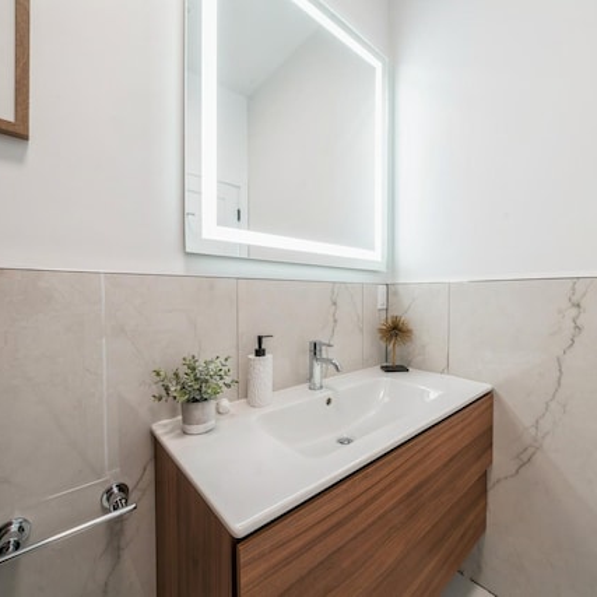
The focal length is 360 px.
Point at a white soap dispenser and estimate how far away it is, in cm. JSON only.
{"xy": [260, 375], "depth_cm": 96.0}
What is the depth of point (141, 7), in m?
0.847
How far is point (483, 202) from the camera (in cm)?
120.3
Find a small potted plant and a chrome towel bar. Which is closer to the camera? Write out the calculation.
Small potted plant: pixel (196, 390), depth ≈ 80.3 cm
Chrome towel bar: pixel (23, 527), depth ≈ 69.7 cm
Compare the depths: 69.7 < 80.3
Answer: chrome towel bar
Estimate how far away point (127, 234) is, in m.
0.829
